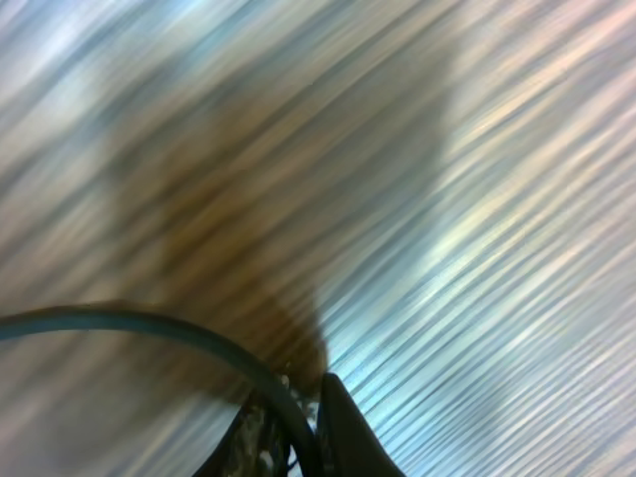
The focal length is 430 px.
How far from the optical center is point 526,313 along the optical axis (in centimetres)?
10.5

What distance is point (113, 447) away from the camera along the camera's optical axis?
96 millimetres

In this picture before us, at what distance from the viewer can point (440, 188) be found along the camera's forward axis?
91 millimetres

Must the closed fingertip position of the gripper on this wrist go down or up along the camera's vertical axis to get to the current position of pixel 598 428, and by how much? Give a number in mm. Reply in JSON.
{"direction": "down", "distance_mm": 19}

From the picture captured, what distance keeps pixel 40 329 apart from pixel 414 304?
7.9 cm

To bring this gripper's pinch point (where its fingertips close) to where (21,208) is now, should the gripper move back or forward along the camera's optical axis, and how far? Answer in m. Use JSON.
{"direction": "back", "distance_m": 0.017}

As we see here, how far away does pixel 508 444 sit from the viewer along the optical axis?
0.381 feet

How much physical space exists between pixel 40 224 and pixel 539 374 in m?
0.12

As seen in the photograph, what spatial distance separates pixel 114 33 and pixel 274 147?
34 mm

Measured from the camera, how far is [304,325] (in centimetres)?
9.5

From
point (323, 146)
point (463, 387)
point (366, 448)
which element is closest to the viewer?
point (366, 448)

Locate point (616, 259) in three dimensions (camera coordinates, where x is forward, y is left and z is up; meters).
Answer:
(0.104, -0.072, -0.005)

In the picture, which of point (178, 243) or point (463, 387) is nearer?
point (178, 243)

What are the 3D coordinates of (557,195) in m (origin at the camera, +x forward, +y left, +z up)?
(0.097, -0.053, 0.010)

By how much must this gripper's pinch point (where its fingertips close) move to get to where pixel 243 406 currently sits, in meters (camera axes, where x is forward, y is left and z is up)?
(0.003, 0.015, -0.004)

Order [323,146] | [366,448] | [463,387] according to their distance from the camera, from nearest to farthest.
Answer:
[366,448], [323,146], [463,387]

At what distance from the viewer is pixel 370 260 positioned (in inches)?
3.67

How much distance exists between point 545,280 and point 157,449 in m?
0.10

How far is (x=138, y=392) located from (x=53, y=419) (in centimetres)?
1.9

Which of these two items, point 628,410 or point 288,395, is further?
point 628,410

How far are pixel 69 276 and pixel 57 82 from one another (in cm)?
3.6

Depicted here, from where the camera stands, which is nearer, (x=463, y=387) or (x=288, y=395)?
(x=288, y=395)

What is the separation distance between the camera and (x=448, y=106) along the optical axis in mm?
86

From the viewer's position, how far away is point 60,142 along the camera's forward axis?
0.08 m

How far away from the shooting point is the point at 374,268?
9.4 centimetres

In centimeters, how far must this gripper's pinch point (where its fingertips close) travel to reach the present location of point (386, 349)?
2.1

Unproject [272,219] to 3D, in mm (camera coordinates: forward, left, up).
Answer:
(87, 9, 4)
